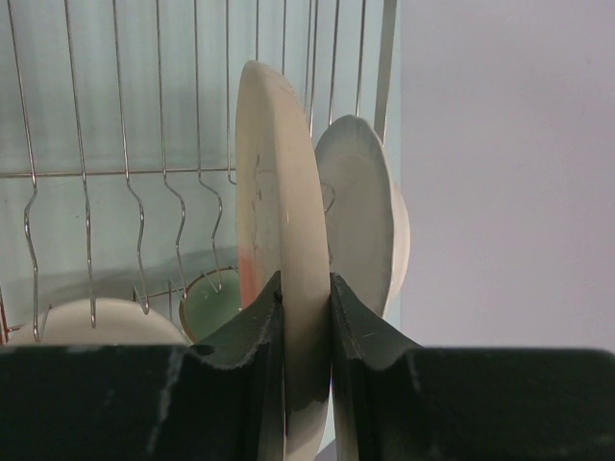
Tell me the distance from the viewpoint to the spot at (475, 340). No need to be exact.
22 in
Tell me the distance from the viewpoint to the spot at (72, 330). No need to be exact.
11 in
Tell me the distance from the viewpoint to the spot at (209, 145). No need to be exact.
14 in
Tell me the distance from the viewpoint to the spot at (162, 13). No need to be exact.
12 in
Tell me the distance from the viewpoint to the spot at (307, 66). No need to be exact.
16 in
Tell me the distance from the viewpoint to the spot at (282, 229). No need to be exact.
4 in
